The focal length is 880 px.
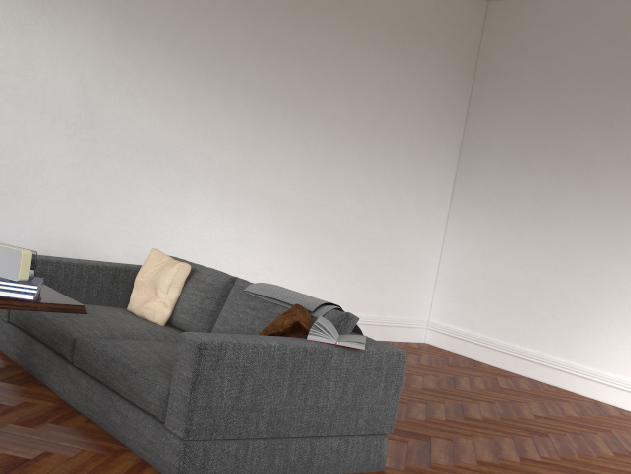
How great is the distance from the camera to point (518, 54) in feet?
29.6

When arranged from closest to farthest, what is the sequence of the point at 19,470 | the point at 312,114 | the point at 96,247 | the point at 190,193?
1. the point at 19,470
2. the point at 96,247
3. the point at 190,193
4. the point at 312,114

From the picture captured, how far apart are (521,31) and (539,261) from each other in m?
2.34

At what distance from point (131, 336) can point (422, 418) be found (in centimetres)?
206

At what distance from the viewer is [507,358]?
861 cm

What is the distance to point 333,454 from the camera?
426 centimetres

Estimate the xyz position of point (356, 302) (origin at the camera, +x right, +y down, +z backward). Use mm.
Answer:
(411, 670, -8903)

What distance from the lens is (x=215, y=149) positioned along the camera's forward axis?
770 centimetres

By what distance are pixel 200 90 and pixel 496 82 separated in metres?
3.29

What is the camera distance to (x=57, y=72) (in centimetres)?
679

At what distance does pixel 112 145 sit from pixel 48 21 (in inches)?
41.2

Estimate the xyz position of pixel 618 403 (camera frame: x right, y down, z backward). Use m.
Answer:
(2.63, 1.44, -7.61)

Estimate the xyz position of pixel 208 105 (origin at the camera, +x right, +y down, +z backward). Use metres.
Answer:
(-0.92, -1.12, -7.61)

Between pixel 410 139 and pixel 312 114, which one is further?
pixel 410 139

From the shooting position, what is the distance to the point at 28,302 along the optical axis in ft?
10.9

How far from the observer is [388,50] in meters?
8.71

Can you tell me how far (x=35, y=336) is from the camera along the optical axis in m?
5.25

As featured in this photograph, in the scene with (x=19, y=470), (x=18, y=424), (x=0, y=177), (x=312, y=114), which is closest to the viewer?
(x=19, y=470)

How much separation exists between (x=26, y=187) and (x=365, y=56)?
138 inches

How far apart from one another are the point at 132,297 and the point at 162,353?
52.7 inches

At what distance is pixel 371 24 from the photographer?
8548 millimetres

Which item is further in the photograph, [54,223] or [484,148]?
[484,148]

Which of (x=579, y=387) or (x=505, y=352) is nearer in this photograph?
(x=579, y=387)
